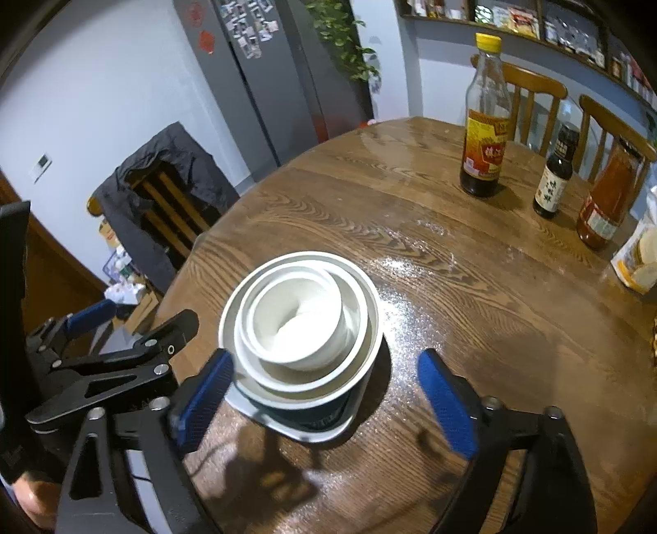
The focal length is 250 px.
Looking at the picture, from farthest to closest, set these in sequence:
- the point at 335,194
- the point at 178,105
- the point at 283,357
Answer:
the point at 178,105
the point at 335,194
the point at 283,357

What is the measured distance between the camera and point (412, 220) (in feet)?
1.057

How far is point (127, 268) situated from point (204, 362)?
1.506 metres

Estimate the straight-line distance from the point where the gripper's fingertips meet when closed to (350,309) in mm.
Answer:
74

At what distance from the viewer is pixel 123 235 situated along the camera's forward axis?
2.087 feet

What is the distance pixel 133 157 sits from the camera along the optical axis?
0.601 metres

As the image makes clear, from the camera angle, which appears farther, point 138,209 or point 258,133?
point 258,133

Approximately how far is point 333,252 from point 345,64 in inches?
46.46

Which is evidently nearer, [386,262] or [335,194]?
[386,262]

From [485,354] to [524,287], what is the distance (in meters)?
0.102

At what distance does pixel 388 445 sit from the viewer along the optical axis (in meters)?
0.187

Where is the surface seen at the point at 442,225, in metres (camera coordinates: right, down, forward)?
(0.155, -0.074, 0.307)

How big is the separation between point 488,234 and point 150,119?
1768mm

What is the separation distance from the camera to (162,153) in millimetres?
661

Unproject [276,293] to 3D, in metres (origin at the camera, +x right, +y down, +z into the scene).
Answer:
(-0.044, 0.012, 0.221)

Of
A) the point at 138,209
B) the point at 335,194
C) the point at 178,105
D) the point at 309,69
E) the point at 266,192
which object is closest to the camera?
the point at 335,194

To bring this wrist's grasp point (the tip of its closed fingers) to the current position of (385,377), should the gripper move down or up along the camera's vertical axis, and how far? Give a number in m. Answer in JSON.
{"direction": "down", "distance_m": 0.056}

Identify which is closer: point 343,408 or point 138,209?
point 343,408

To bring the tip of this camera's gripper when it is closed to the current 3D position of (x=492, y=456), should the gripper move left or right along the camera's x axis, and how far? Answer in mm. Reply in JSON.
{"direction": "right", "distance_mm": 43}

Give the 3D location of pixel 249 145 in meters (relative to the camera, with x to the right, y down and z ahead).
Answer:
(-0.525, -0.924, 1.504)

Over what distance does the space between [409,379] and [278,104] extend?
4.289ft

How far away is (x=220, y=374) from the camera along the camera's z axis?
0.093 m

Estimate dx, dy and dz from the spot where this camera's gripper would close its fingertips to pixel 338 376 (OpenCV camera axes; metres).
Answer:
(0.007, 0.030, 0.039)

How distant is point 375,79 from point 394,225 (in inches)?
48.07

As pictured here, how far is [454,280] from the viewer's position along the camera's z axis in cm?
26.1

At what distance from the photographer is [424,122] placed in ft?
1.586

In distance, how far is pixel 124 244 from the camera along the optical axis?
2.140ft
